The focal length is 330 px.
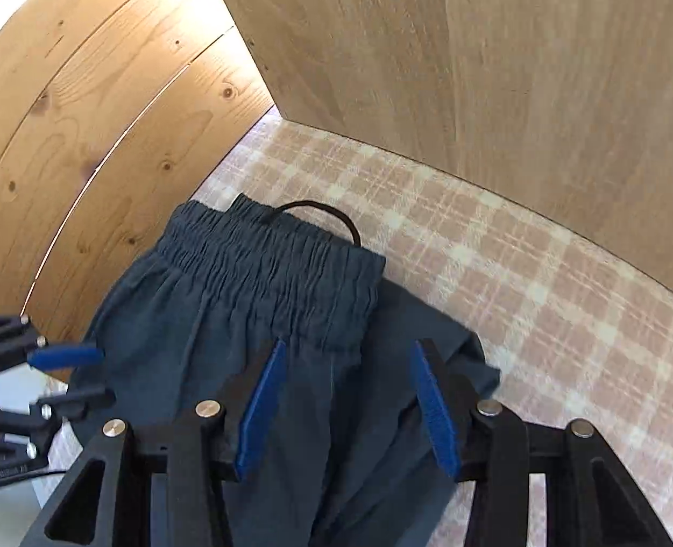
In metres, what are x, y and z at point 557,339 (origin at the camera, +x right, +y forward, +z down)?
(0.133, 0.166, 0.042)

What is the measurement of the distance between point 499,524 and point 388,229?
0.208 meters

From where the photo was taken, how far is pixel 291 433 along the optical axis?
0.558 ft

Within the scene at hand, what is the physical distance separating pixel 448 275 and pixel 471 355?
0.183 feet

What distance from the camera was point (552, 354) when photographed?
0.539ft

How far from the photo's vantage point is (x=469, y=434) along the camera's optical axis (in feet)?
0.228

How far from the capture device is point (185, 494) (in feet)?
0.159

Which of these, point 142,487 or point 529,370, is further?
point 529,370

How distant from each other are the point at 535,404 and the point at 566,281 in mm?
80

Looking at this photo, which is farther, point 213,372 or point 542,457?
point 213,372

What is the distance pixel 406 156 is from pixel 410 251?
0.262 feet

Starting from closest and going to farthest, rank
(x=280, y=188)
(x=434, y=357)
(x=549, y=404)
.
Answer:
(x=434, y=357) < (x=549, y=404) < (x=280, y=188)

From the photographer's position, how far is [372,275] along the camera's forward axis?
0.197 metres

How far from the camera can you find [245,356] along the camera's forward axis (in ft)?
0.668

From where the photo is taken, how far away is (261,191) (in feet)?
0.959

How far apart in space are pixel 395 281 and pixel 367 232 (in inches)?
1.74

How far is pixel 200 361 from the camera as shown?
0.689ft

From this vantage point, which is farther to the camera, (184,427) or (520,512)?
(184,427)

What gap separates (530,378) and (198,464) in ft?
0.597

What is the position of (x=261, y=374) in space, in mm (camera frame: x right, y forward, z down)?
(-22, 93, 30)

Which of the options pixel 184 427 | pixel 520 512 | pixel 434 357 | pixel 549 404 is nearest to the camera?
pixel 520 512

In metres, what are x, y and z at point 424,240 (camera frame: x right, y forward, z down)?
(0.060, 0.220, -0.022)

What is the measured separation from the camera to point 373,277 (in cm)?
19.7
